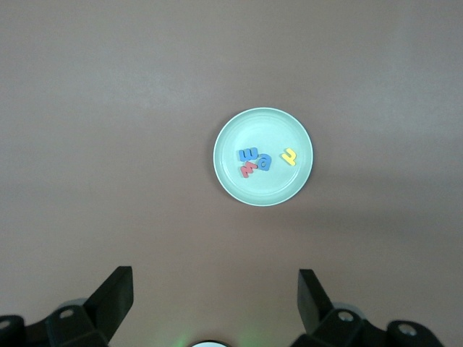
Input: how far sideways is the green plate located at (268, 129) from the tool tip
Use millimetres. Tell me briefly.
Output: 79 millimetres right, approximately.
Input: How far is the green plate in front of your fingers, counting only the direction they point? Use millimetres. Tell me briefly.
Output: Something like 421 millimetres.
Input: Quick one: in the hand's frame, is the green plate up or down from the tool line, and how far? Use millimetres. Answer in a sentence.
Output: I'd say 121 millimetres up.
